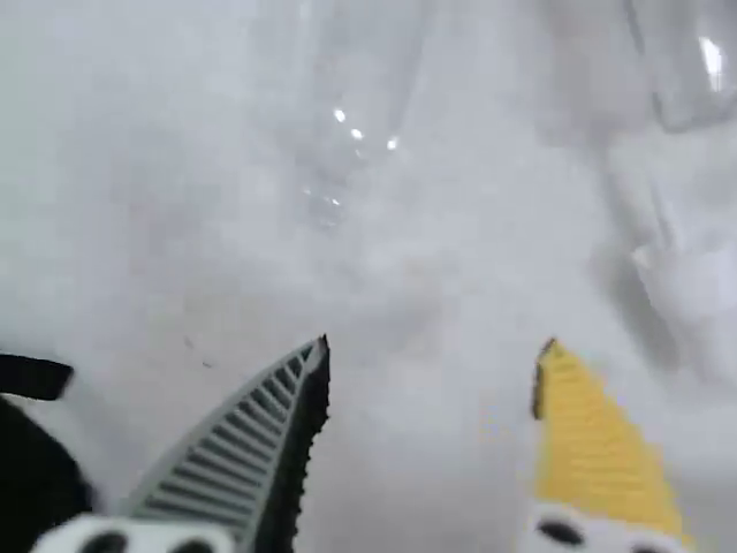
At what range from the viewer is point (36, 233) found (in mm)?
211

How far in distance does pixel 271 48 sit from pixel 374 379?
115mm

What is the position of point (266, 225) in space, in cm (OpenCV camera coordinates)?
(-3.5, -1.8, 18.0)

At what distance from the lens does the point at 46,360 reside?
0.230m

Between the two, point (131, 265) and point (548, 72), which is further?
point (131, 265)

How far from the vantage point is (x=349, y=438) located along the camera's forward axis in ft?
0.643

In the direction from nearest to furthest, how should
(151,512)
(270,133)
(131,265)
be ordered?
(151,512)
(270,133)
(131,265)

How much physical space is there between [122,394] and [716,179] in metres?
0.228

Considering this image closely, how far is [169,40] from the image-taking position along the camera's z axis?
6.70 inches

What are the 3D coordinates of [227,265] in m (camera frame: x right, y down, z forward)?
(-0.051, -0.004, 0.190)

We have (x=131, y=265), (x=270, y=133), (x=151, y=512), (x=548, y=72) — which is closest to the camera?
(x=151, y=512)

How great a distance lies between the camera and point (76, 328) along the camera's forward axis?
0.723 feet

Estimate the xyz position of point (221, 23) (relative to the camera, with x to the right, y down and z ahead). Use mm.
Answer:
(-45, -79, 164)

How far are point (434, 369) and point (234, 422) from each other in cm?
9.2

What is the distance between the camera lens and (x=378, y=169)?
16.3cm

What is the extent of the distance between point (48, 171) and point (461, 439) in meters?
0.183

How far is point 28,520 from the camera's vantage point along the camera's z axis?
0.217 m

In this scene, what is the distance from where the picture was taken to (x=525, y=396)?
0.171 meters

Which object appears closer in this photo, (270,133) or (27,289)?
(270,133)

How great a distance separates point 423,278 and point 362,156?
0.044m

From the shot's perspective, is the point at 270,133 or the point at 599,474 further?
the point at 270,133

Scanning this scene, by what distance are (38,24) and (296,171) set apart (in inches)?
4.23

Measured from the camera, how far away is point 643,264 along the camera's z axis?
14.8 centimetres
